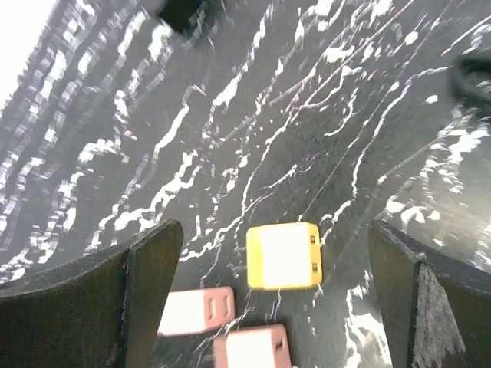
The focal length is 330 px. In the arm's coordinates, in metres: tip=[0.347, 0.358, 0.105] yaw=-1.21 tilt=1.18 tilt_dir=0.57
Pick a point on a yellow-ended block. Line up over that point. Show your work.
Yellow-ended block: pixel (283, 244)
Going straight down, the gripper lands at: (337, 242)
Offset right in the picture ≈ -0.027 m
Offset up in the picture ≈ -0.001 m
Picture right, in the arm's axes = (cos(yaw), sin(yaw)) = (cos(-1.21), sin(-1.21)) = (0.353, -0.936)
Picture up, in the arm's axes = (-sin(yaw), cos(yaw)) = (0.936, 0.353)
Move = offset right * picture right + offset up * picture up = -0.027 * (0.353, -0.936) + (-0.001) * (0.936, 0.353) = (-0.010, 0.025) m
Target = tip + move = (0.347, 0.358) + (-0.010, 0.025) = (0.337, 0.383) m
Distance to move = sqrt((-0.010)^2 + 0.025^2) = 0.027 m
Lined up already (within 0.02 m)? 0.027 >= 0.02, so no
